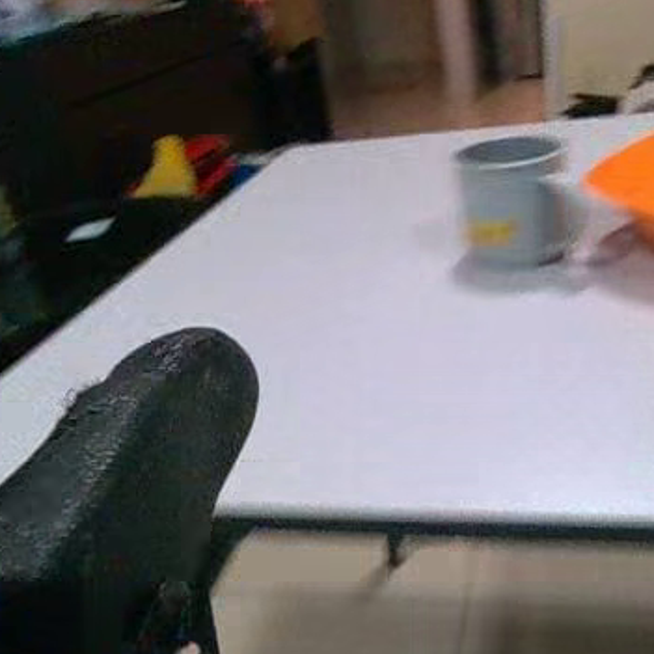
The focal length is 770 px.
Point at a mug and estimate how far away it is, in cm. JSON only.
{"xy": [517, 202], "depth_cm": 49.6}
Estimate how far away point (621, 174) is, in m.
0.54
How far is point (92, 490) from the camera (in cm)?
6.4
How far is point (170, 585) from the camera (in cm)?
7.5
